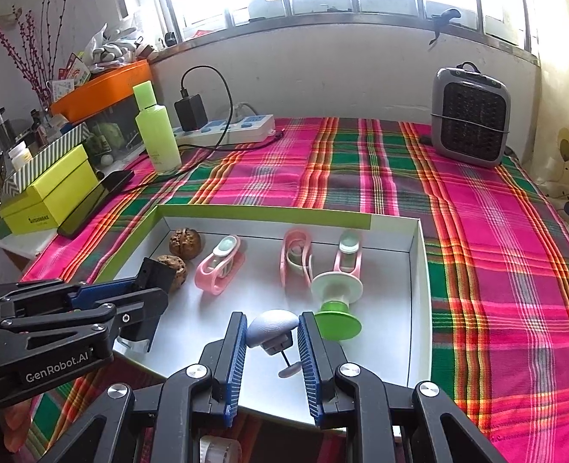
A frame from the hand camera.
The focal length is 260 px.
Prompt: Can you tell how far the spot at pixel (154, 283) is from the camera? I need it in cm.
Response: Approximately 17 centimetres

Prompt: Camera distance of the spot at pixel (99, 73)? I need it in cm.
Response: Approximately 39 centimetres

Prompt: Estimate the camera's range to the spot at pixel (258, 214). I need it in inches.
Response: Approximately 9 inches

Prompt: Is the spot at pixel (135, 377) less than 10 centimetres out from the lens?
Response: No

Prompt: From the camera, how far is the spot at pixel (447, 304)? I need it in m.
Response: Approximately 0.16 metres

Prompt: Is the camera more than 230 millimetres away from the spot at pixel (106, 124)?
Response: Yes

